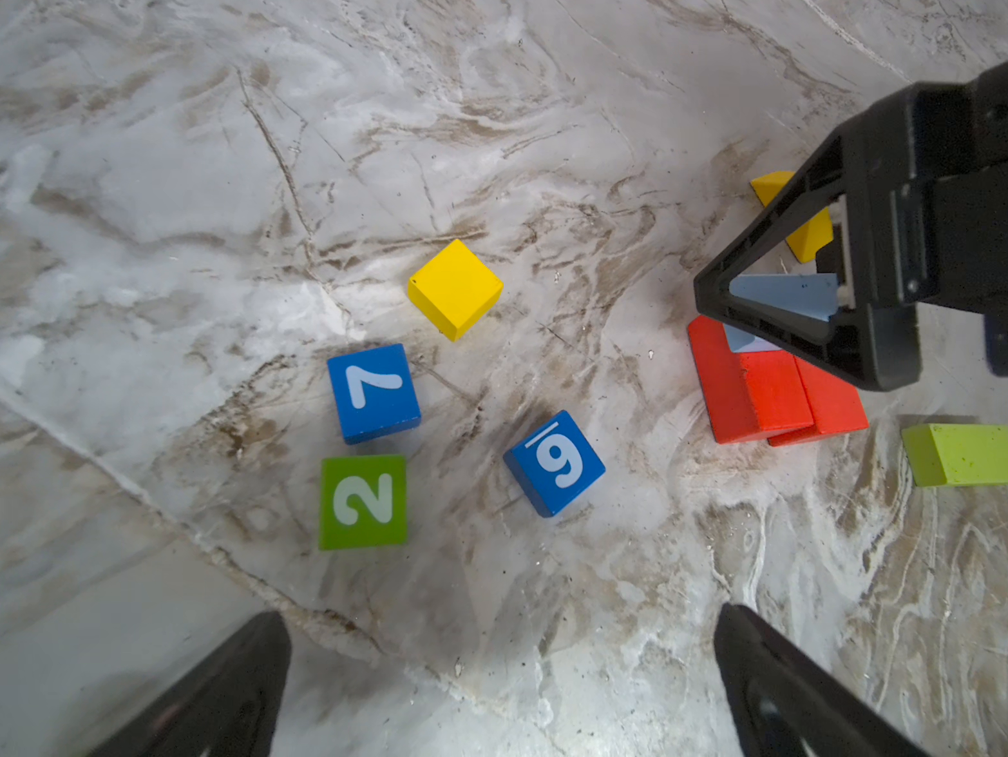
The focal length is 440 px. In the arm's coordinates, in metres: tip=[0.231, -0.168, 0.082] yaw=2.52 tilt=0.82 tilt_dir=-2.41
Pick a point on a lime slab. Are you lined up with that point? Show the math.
Lime slab: at (965, 454)
Going straight down, the gripper lands at: (453, 603)
Error right in the image: about 0.265 m
Error up in the image: about 0.062 m
Image right, in the arm's axes = (cos(yaw), sin(yaw)) = (cos(2.52), sin(2.52)) = (-0.813, 0.582)
Image up, in the arm's axes = (-sin(yaw), cos(yaw)) = (-0.582, -0.813)
Move = error right * image right + error up * image up = 0.265 * (-0.813, 0.582) + 0.062 * (-0.582, -0.813) = (-0.252, 0.104) m
Target = tip + move = (0.231, -0.168) + (-0.252, 0.104) = (-0.021, -0.064) m
Length of the move = sqrt((-0.252)^2 + 0.104^2) = 0.273 m
Lined up (within 0.02 m)? 0.273 >= 0.02, so no
